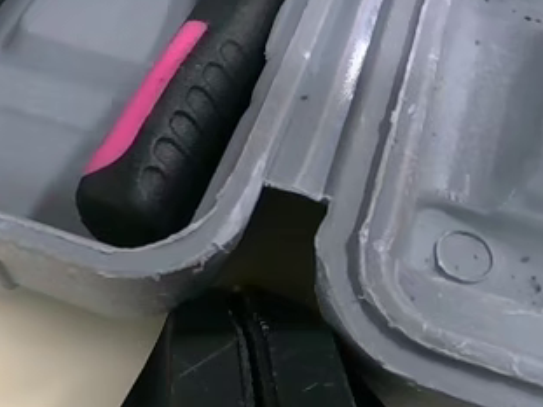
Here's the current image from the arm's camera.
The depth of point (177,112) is 86 millimeters.
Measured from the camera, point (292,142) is 83 millimeters away.
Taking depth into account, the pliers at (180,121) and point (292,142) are 14 millimeters apart.
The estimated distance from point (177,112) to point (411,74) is 31 millimeters.
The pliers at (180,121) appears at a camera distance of 85 millimeters.
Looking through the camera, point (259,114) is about 87 millimeters away.
